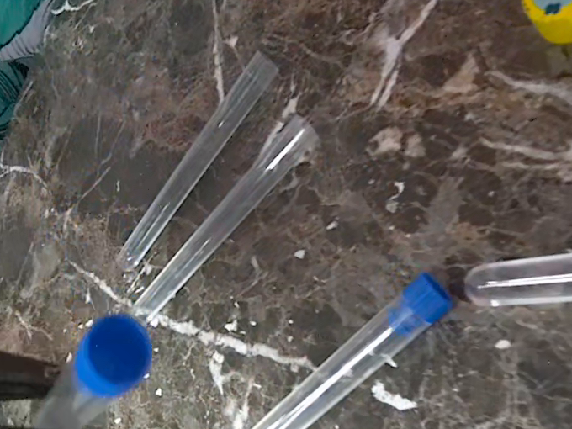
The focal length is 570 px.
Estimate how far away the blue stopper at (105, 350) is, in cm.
11.9
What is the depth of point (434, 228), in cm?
21.8
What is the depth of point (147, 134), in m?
0.40
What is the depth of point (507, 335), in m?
0.19
